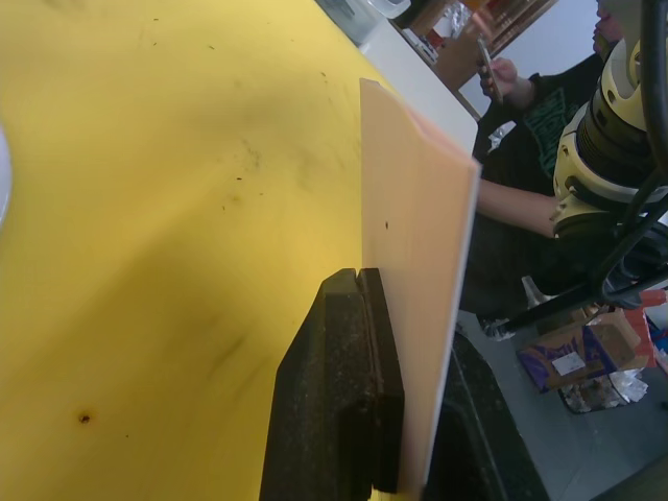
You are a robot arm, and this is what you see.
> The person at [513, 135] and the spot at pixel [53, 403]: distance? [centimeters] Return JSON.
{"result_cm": 112.0}
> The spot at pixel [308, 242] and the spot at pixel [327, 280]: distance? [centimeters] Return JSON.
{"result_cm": 10.0}
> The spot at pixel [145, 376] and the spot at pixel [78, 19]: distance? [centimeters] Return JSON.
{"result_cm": 14.7}
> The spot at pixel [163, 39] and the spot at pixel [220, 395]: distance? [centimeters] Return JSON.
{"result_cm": 16.7}
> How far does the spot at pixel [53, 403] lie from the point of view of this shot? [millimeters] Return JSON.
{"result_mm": 95}
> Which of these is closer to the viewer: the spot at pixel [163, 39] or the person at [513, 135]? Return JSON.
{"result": "spot at pixel [163, 39]"}
